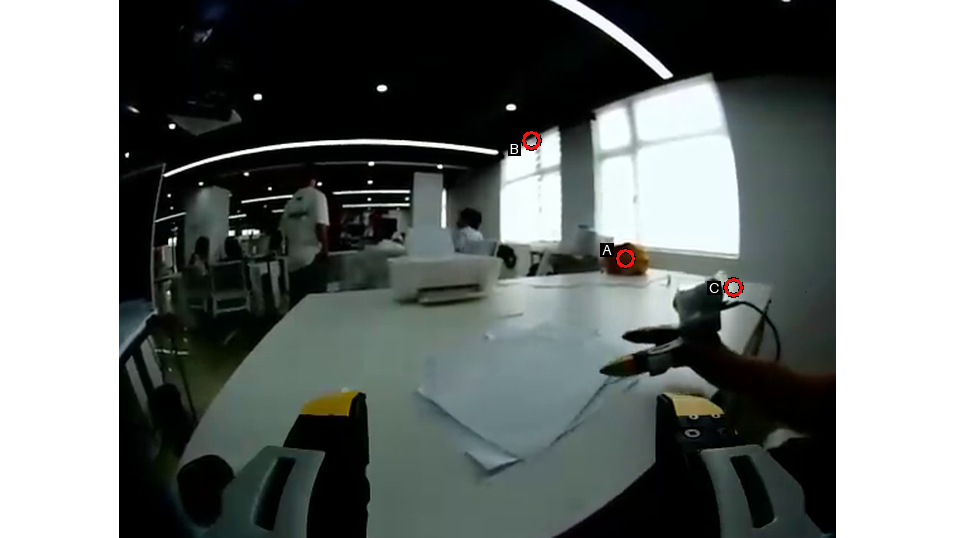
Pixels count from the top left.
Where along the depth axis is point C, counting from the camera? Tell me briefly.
The camera is 94 cm from point C.
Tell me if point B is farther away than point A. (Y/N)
Y
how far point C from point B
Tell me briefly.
That's roughly 381 cm.
